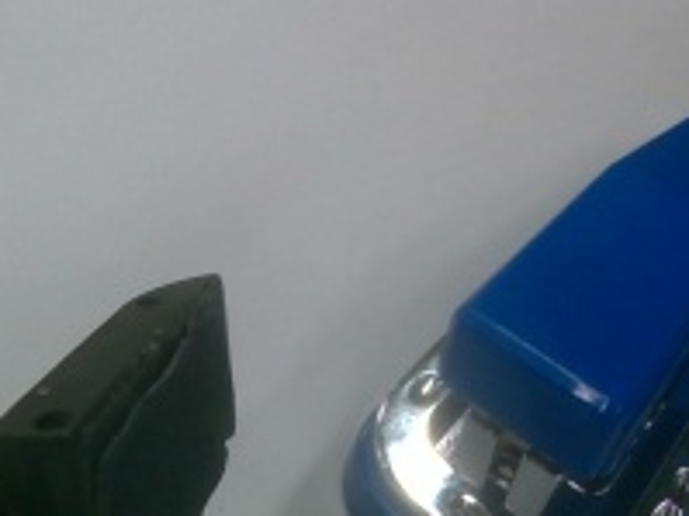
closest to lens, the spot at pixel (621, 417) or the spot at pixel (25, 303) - The spot at pixel (621, 417)
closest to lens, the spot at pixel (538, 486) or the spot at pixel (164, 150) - The spot at pixel (538, 486)
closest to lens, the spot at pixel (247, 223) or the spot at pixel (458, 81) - The spot at pixel (247, 223)
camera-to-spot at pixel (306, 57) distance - 0.22 metres
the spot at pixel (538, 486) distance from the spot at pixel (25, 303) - 0.11 metres
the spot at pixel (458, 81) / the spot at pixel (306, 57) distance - 0.04 metres
